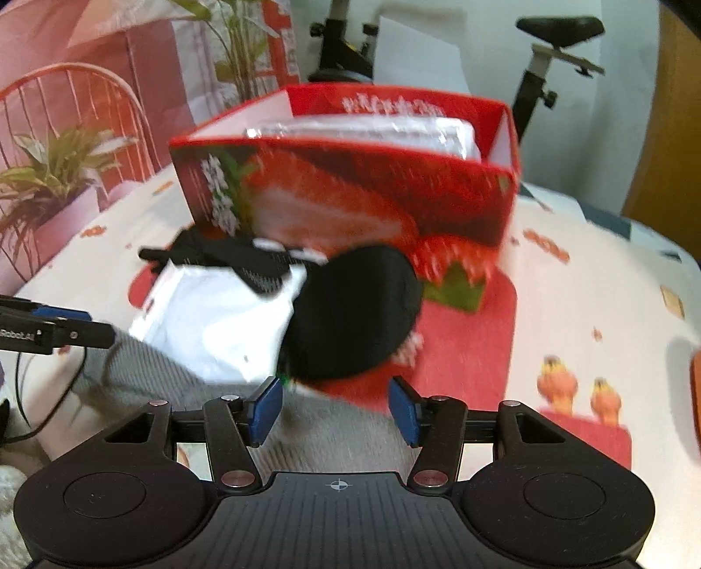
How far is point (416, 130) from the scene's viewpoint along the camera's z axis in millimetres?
281

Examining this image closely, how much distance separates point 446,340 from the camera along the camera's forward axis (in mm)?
241

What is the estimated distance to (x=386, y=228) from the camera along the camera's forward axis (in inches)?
9.16

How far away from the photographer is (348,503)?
5.1cm

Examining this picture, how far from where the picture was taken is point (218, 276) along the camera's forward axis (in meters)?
0.273

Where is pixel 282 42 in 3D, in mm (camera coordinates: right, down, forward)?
(-139, -713, 663)

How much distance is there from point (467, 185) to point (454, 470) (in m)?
0.172

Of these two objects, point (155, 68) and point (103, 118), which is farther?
point (155, 68)

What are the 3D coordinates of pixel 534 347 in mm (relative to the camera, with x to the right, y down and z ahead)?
(160, 33, 225)

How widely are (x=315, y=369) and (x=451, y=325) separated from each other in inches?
4.54

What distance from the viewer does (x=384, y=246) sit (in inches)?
8.13

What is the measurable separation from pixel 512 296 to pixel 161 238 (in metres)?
0.410

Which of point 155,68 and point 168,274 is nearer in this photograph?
point 168,274

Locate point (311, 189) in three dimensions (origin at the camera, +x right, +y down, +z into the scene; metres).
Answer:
(-0.017, -0.088, 0.236)

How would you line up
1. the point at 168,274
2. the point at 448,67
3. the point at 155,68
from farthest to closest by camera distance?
the point at 448,67, the point at 155,68, the point at 168,274

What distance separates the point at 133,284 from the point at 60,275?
186 millimetres

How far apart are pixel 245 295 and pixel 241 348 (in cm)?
4.6

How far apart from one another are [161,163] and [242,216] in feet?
1.386

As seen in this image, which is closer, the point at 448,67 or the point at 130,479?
the point at 130,479

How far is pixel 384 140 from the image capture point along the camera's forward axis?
0.958 feet

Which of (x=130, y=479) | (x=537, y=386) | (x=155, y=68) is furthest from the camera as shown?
(x=155, y=68)

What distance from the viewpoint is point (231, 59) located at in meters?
0.569

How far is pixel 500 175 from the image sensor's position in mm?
163
